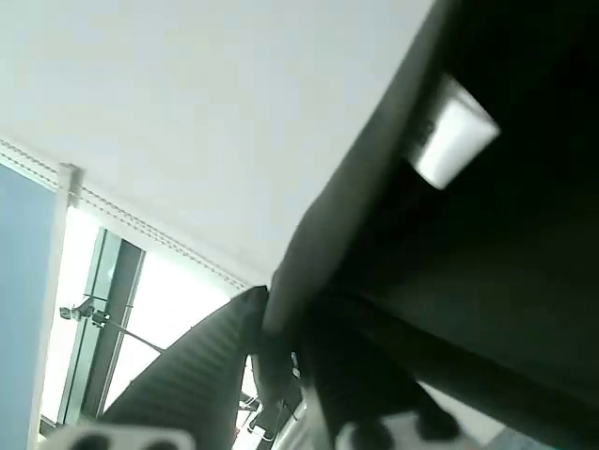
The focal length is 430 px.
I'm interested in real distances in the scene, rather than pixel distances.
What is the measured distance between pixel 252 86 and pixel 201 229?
199mm

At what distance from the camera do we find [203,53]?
1.588ft

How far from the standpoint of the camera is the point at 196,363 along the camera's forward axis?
0.10 meters

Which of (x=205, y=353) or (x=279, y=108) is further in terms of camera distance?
(x=279, y=108)

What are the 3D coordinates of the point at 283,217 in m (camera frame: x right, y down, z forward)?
(-0.020, -0.009, 0.534)

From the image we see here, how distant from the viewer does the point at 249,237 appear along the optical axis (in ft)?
1.83

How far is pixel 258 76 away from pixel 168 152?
0.15 m

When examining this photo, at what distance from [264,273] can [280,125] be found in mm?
194

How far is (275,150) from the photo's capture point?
50.8 cm

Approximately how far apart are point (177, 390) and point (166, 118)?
1.597 ft

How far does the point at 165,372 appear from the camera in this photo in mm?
94

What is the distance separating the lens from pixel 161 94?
514 mm

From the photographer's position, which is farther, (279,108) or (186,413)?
(279,108)

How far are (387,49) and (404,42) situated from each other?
0.02 meters

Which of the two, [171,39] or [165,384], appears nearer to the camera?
[165,384]

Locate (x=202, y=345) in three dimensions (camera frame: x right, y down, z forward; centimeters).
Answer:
(-2.4, 3.0, 10.5)

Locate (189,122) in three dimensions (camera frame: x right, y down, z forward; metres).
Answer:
(-0.135, -0.125, 0.522)

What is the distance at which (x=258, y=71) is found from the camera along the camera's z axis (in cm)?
48.0

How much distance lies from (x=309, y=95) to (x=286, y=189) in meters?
0.11

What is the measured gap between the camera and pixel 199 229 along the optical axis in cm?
57.1

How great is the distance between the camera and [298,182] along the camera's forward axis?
51.3 cm
